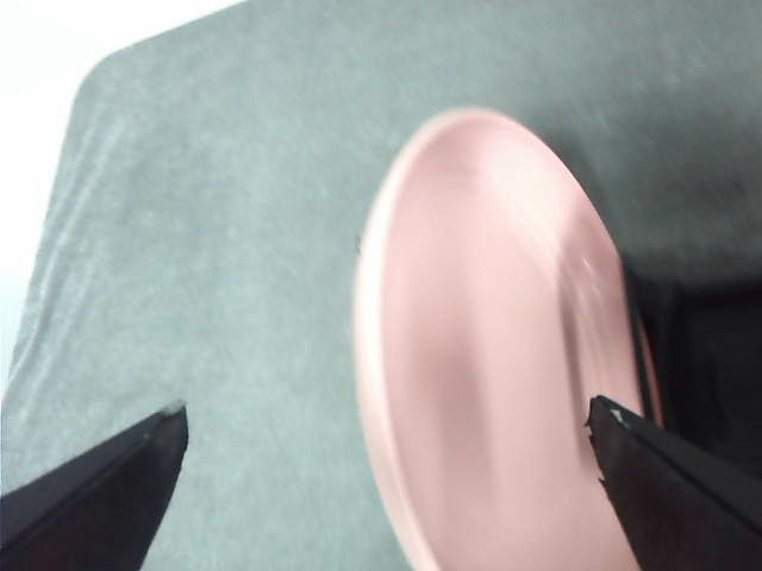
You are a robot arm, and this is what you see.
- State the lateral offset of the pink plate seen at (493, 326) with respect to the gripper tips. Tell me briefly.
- Something like 4.4 centimetres right.
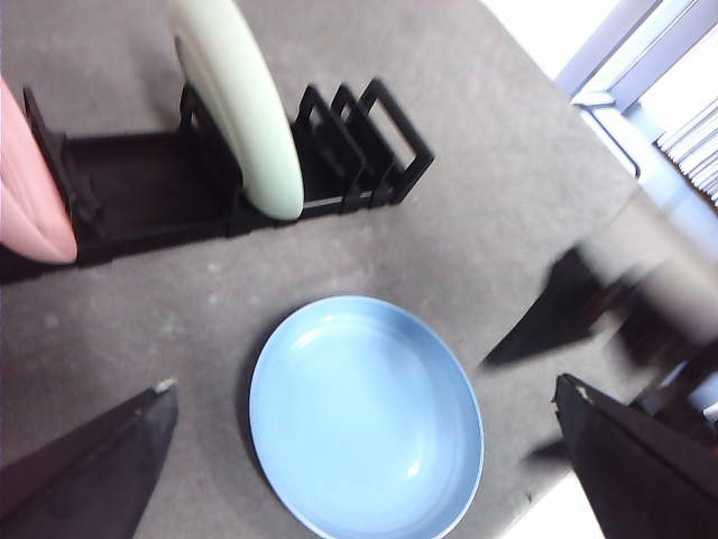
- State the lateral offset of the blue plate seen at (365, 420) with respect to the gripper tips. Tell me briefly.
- Something like 0.3 centimetres left.
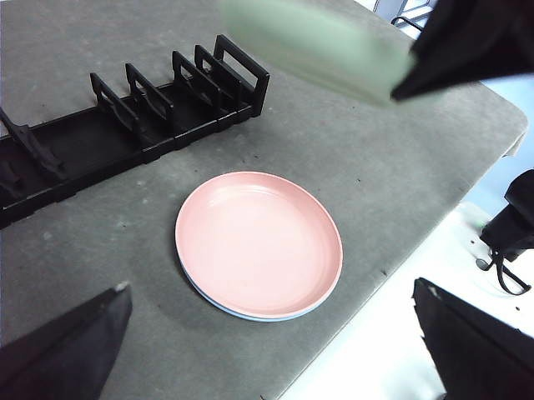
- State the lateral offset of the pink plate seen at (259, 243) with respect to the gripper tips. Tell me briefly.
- Something like 1.9 centimetres left.
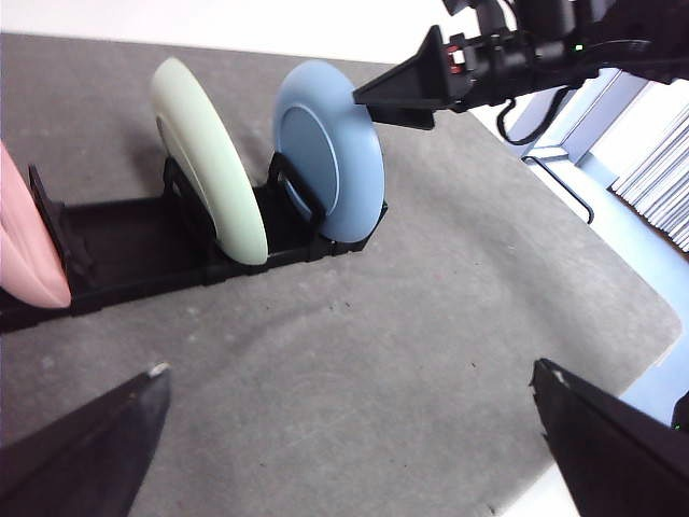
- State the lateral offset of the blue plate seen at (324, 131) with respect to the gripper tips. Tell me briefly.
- Something like 2.9 centimetres left.
